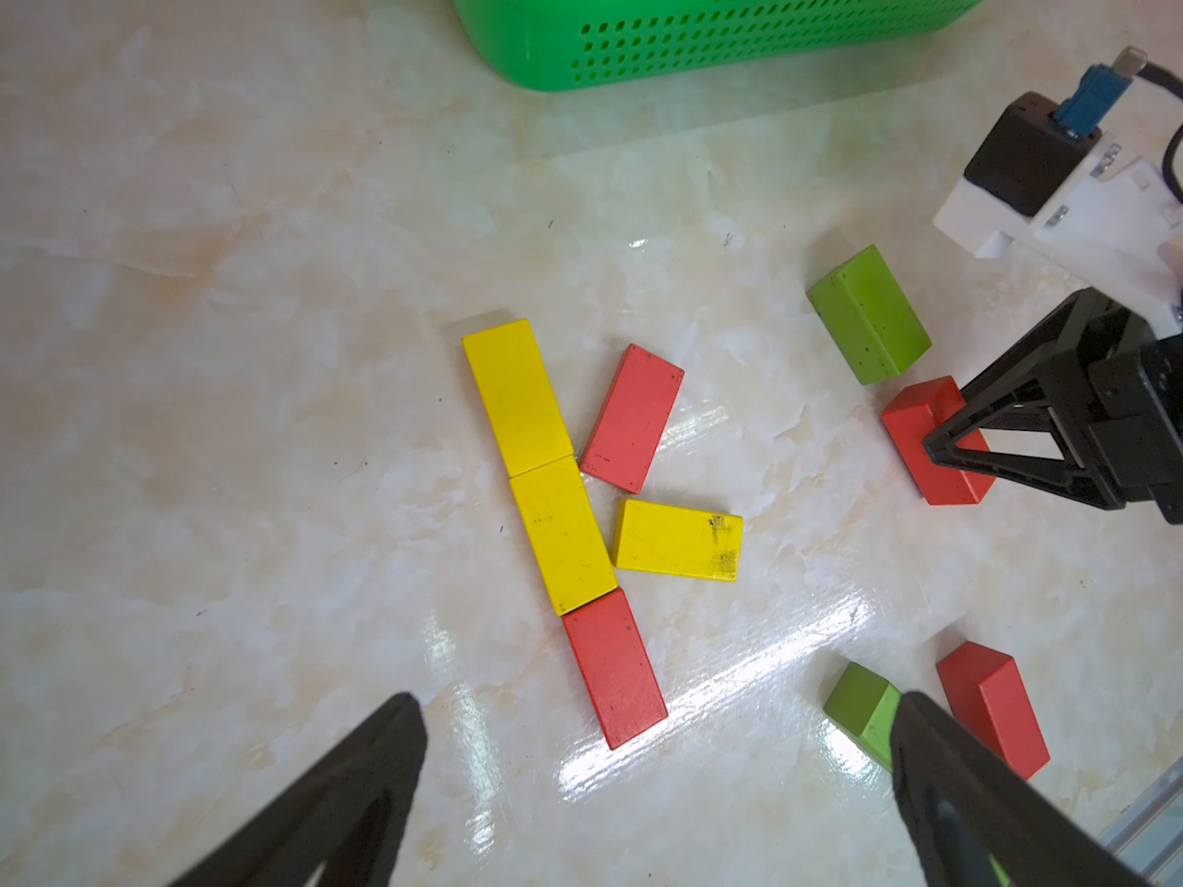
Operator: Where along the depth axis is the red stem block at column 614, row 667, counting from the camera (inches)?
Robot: around 8.6 inches
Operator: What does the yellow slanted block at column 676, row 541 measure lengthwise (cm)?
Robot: around 6.1 centimeters
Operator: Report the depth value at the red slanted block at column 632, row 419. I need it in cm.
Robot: around 23.0 centimeters
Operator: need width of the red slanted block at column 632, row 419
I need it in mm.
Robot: around 30 millimeters
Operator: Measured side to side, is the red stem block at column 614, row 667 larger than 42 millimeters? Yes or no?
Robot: no
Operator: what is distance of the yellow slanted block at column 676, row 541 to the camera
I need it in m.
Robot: around 0.231 meters
